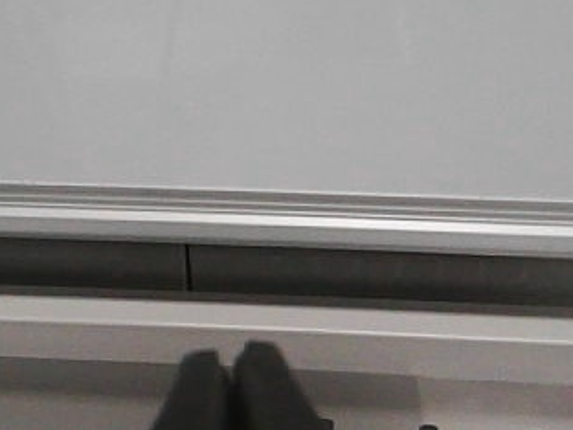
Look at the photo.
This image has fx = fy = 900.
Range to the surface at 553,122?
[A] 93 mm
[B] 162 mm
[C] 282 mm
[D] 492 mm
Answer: C
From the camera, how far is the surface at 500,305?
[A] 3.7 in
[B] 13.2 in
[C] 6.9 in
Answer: B
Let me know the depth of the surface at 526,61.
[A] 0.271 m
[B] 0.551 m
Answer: A
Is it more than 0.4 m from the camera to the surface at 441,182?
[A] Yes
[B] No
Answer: B
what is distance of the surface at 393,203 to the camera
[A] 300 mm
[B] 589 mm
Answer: A
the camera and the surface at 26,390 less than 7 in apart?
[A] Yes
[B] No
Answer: B
